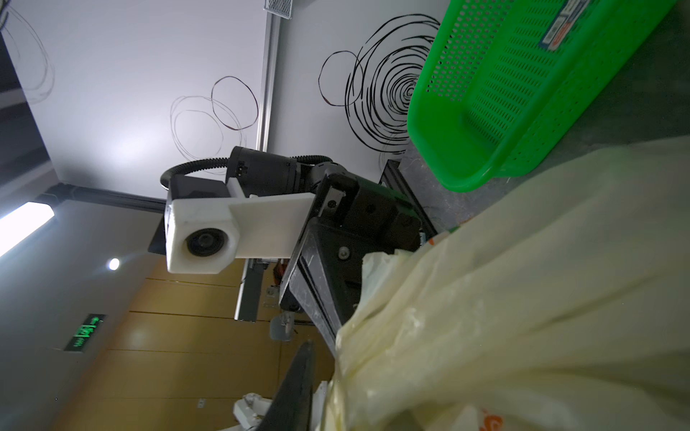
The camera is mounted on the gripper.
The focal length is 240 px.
Am I, at my fingertips, closer than 20 cm to the basket at <506, 87>? Answer yes or no.
no
Am I, at my fingertips, closer than 76 cm to the sticker at <552, 45>? Answer yes or no.
yes
